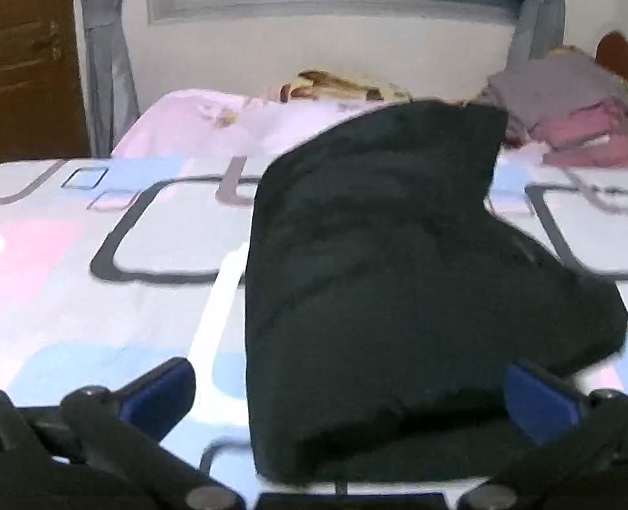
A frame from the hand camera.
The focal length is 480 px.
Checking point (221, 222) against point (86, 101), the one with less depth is point (221, 222).
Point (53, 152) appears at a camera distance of 189 cm.
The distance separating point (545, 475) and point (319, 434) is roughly 19 cm.
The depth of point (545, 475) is 6 cm.
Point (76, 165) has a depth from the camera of 69 cm.
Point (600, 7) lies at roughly 163 cm from the camera.
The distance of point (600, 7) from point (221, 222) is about 205 cm.
